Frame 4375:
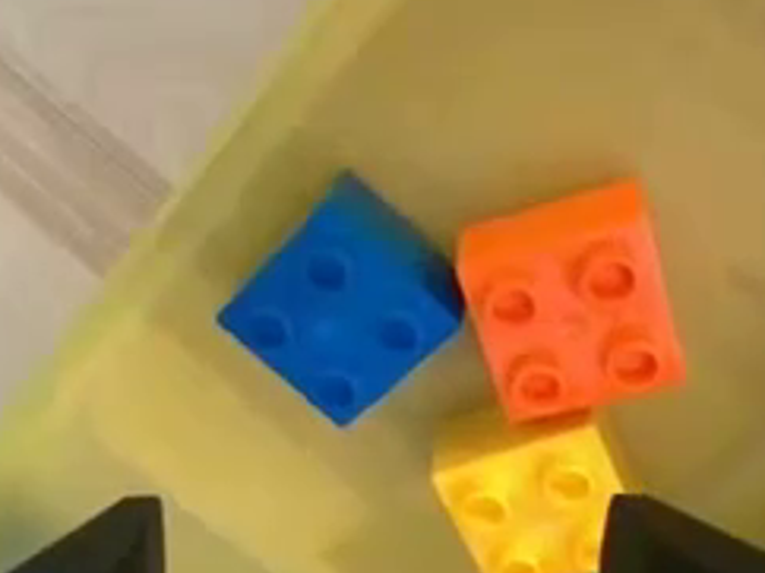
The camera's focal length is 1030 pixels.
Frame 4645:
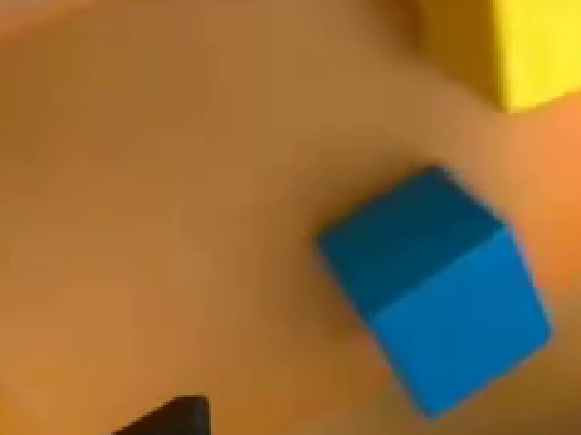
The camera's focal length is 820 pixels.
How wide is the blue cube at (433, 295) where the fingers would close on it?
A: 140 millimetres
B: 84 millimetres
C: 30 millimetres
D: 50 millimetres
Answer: C: 30 millimetres
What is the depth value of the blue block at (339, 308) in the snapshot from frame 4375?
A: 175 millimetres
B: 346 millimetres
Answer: A: 175 millimetres
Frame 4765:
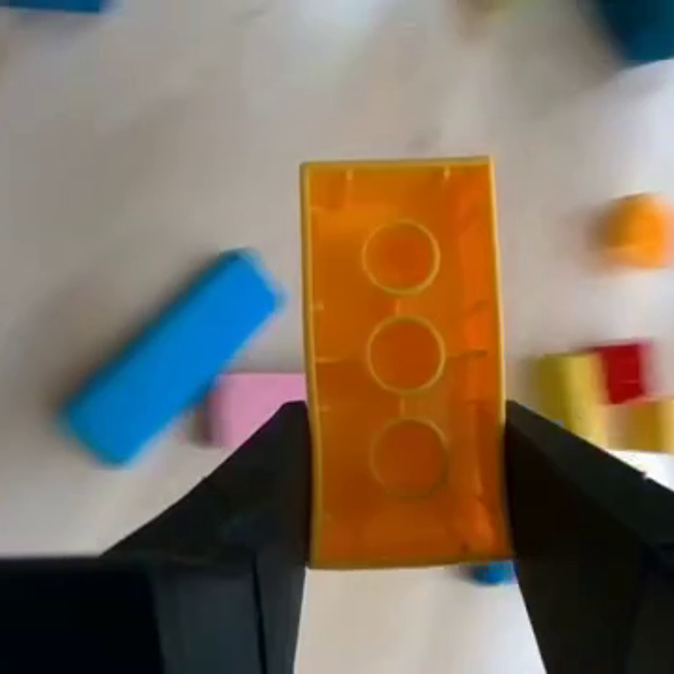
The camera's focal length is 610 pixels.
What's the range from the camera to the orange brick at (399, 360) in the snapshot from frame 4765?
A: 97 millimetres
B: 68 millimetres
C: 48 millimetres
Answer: A: 97 millimetres
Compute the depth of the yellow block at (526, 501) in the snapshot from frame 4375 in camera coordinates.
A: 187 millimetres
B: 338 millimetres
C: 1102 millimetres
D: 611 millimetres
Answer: A: 187 millimetres
